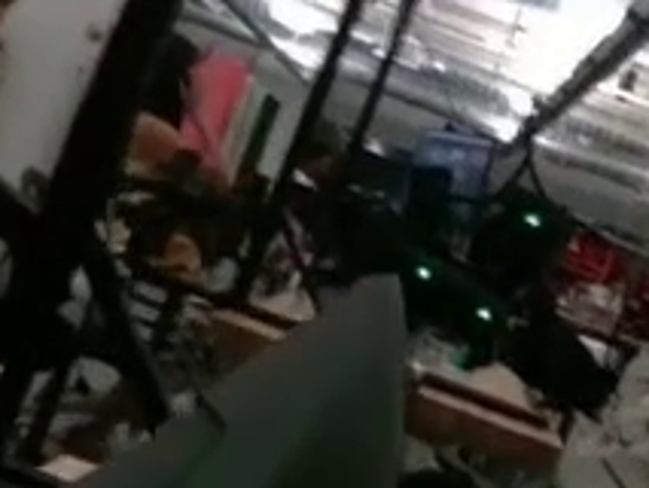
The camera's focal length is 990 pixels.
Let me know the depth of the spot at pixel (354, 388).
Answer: about 8.4 centimetres
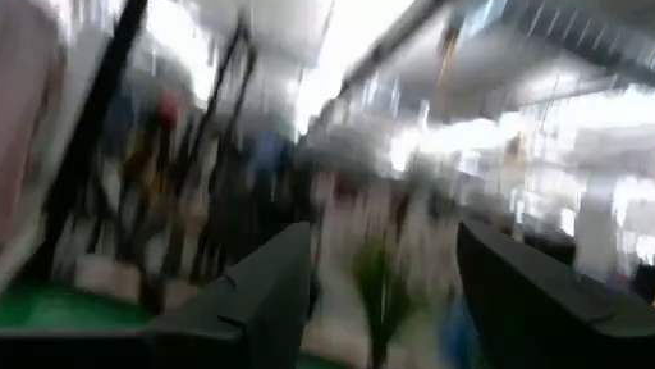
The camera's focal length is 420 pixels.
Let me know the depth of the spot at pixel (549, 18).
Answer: about 266.3 centimetres
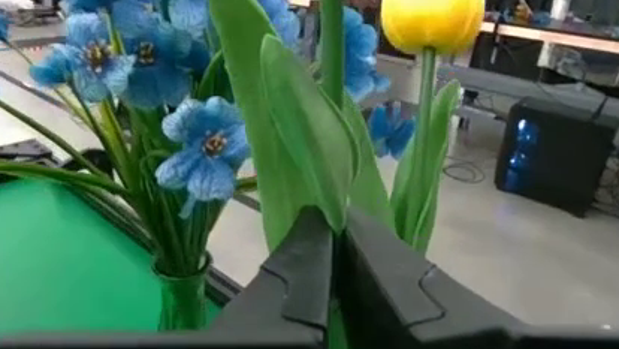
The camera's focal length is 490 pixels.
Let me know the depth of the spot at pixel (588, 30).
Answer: about 252.9 centimetres
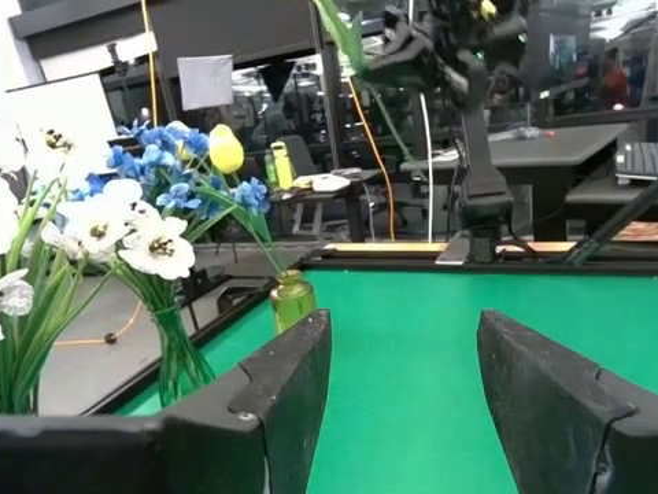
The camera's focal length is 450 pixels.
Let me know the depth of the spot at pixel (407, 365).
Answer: about 54.6 centimetres
